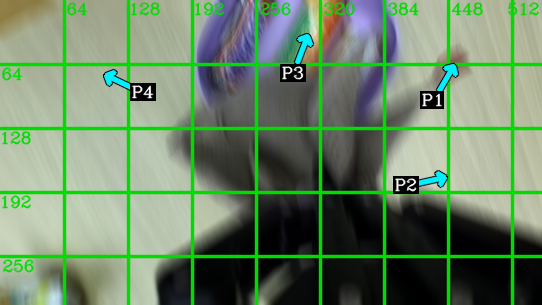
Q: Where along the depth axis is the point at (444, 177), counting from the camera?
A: About 14.3 in from the camera.
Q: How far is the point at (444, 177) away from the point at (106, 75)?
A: 15.8 in or so.
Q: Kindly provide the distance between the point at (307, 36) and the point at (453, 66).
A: Straight line: 6.5 in.
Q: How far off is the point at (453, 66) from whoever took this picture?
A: Roughly 13.1 in.
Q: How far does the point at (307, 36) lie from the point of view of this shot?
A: Roughly 11.8 in.
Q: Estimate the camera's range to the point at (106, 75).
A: Roughly 13.3 in.
